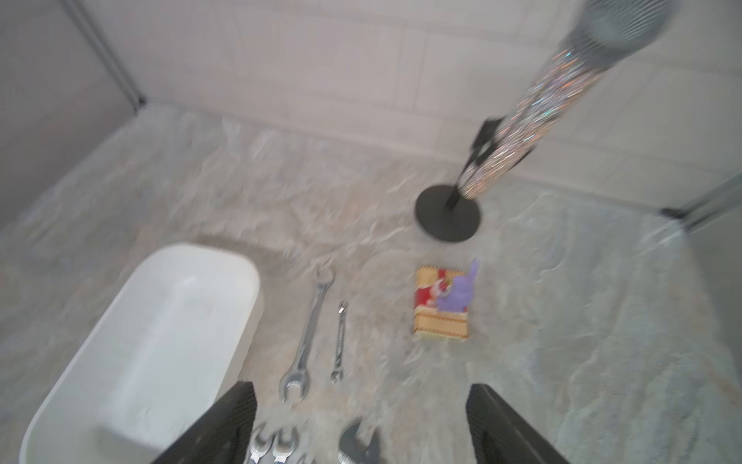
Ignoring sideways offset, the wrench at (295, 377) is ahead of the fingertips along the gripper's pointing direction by 15.2 centimeters.
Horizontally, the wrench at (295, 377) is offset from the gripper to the left.
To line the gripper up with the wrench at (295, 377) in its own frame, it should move 8.5 centimeters left and 19.6 centimeters down.
